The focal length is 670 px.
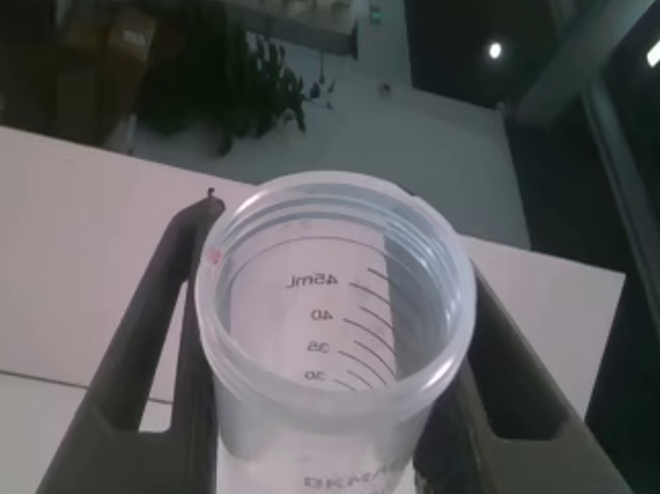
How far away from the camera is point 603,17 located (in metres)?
4.193

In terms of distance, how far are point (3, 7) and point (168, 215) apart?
8.151 ft

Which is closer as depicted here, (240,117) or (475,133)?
(240,117)

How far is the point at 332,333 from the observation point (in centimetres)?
11.7

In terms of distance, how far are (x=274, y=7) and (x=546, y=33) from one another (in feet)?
7.262

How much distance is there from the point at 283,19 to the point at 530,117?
2.119m

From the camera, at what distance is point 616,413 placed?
3.645 m

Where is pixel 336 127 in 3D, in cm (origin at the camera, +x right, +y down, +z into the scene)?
(2.9, -78.9, 443.6)

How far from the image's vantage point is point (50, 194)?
1048 millimetres

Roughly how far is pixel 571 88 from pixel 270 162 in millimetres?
2122

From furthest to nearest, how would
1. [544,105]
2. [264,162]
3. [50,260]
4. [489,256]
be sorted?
[544,105]
[264,162]
[489,256]
[50,260]

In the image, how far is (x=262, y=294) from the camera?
0.361ft

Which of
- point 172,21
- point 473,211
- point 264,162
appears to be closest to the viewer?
point 172,21

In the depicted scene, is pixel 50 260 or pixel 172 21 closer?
pixel 50 260

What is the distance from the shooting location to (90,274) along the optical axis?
1072mm

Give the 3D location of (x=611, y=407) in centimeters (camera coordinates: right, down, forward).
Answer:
(147.5, 84.9, 367.7)

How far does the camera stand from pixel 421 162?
452.5cm

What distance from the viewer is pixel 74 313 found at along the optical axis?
3.507 feet

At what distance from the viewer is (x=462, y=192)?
14.699 ft

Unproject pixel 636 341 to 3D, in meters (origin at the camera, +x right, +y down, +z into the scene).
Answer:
(1.604, 0.504, 3.699)

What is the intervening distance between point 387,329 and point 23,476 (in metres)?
1.021

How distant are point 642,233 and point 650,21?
1.528m

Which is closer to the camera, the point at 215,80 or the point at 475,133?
the point at 215,80
